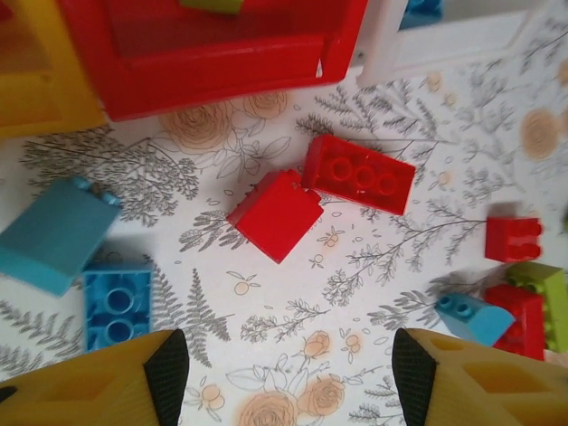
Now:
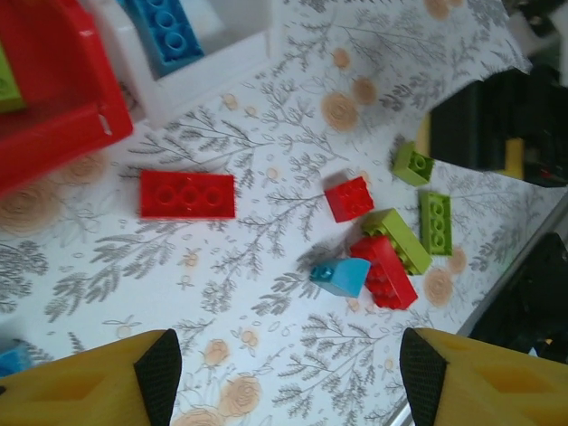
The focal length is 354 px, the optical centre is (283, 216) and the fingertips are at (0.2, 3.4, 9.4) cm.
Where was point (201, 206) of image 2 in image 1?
[371, 191]
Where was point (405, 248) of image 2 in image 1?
[557, 317]
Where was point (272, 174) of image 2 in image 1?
[444, 179]
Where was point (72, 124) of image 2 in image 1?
[294, 50]
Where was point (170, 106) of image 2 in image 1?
[391, 66]
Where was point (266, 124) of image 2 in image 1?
[459, 121]
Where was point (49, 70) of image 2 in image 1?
out of view
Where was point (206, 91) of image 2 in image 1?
[431, 63]
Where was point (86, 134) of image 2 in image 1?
[297, 67]
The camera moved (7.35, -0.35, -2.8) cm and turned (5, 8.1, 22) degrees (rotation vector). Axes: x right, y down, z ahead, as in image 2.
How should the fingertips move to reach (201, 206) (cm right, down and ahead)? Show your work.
Match in image 1: (371, 191)
Lens distortion: small
With the camera's turn undone = (371, 191) rotated by (-5, -8.1, -22) degrees = (311, 201)
Parallax in x = 311 − 201 = 110 px
Pixels from centre = 311 − 283 = 28 px
Depth = (focal length × move right − pixels from centre × move ahead) ÷ parallax = (354 × 7.35 − 28 × (-2.8)) ÷ 110 = (2601.9 − (-78.4)) ÷ 110 = 2680.3 ÷ 110 = 24.4 cm
Right of the camera = (x − centre x) × depth ÷ focal length = (201 − 283) × 24.4 ÷ 354 = -5.7 cm
Down from the camera = (y − centre y) × depth ÷ focal length = (206 − 216) × 24.4 ÷ 354 = -0.7 cm
Offset = (right, down, depth) − fingertips = (-5.7, -0.7, 24.4) − (0.2, 3.4, 9.4) = (-5.9, -4.1, 15.0) cm
Would the fingertips close on that exact spot? no
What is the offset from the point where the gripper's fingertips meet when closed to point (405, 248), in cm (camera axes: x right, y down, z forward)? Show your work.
Match in image 1: (557, 317)
Lens distortion: small
With the camera's turn undone = (557, 317) rotated by (-5, -8.1, -22) degrees = (510, 246)
Parallax in x = 510 − 405 = 105 px
Pixels from centre = 510 − 283 = 227 px
Depth = (focal length × move right − pixels from centre × move ahead) ÷ parallax = (354 × 7.35 − 227 × (-2.8)) ÷ 105 = (2601.9 − (-635.6)) ÷ 105 = 3237.5 ÷ 105 = 30.8 cm
Right of the camera = (x − centre x) × depth ÷ focal length = (405 − 283) × 30.8 ÷ 354 = 10.6 cm
Down from the camera = (y − centre y) × depth ÷ focal length = (248 − 216) × 30.8 ÷ 354 = 2.8 cm
Offset = (right, down, depth) − fingertips = (10.6, 2.8, 30.8) − (0.2, 3.4, 9.4) = (10.4, -0.6, 21.4) cm
Would the fingertips close on that exact spot? no
